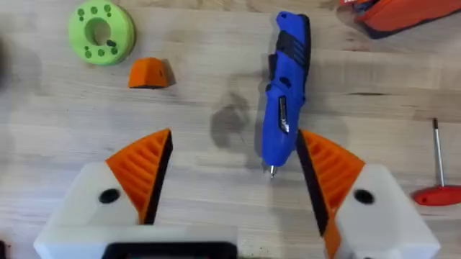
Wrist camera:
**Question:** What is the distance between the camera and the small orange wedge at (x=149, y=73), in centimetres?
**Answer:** 31.6

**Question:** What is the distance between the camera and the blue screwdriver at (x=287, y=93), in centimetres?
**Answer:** 33.8

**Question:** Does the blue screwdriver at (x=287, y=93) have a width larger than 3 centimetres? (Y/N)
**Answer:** Y

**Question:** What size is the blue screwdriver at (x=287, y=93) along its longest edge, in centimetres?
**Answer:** 19.8

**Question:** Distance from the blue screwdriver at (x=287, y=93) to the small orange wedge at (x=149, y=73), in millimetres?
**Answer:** 172

